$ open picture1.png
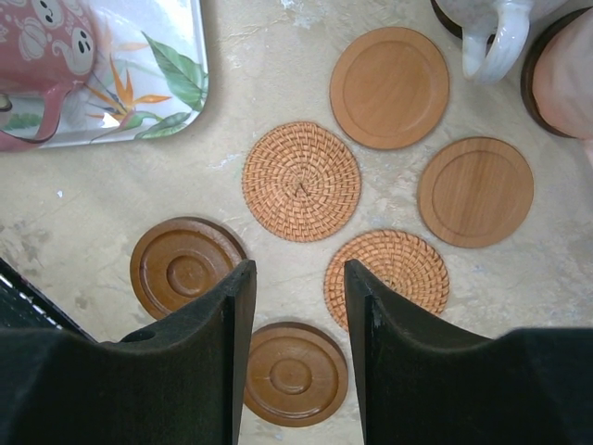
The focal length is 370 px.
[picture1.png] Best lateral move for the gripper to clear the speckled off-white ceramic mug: left.
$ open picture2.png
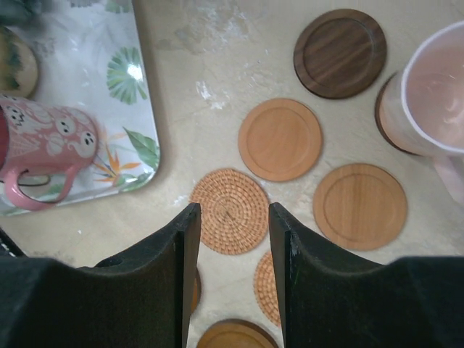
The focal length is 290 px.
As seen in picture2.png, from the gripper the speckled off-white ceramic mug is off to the right.
